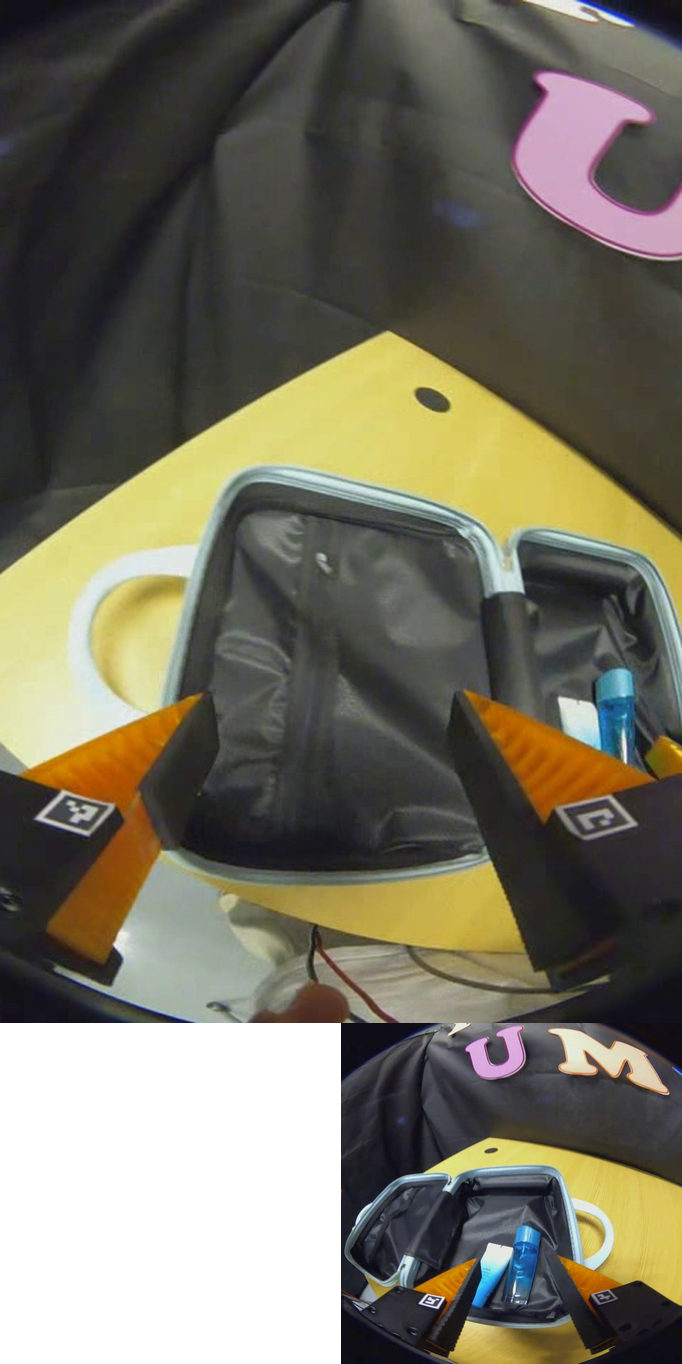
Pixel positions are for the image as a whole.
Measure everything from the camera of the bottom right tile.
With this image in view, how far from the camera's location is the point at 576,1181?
377mm

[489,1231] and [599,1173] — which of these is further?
[599,1173]

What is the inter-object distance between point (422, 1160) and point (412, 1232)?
87.6 centimetres

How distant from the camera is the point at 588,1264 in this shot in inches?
6.55

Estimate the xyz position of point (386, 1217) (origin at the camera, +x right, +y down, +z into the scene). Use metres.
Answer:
(-0.312, 0.062, 0.278)

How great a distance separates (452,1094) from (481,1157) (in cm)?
48.8

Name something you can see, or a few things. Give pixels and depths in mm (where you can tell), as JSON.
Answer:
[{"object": "black fabric strap", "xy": [435, 1227], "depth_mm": 215}, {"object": "translucent blue bottle", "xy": [521, 1264], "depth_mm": 182}, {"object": "round wooden table", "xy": [649, 1212]}, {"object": "white tube", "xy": [492, 1271], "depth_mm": 194}, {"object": "suitcase", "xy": [459, 1221], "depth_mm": 262}, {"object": "white ring", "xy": [599, 1231]}]

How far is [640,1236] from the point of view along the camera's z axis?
0.698ft

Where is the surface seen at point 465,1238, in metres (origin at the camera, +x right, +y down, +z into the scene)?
(-0.082, 0.090, 0.251)

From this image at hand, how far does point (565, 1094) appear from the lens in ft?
1.243

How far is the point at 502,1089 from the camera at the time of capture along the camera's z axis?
0.471 m

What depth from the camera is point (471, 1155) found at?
580 millimetres

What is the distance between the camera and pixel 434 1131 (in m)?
0.827

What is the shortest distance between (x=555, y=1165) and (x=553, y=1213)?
233 millimetres

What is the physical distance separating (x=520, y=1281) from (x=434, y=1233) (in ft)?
0.493

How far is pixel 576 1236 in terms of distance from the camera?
0.585 feet

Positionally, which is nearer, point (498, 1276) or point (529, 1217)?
point (498, 1276)

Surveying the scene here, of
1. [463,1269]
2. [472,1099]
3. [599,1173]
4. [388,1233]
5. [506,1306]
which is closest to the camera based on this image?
[463,1269]
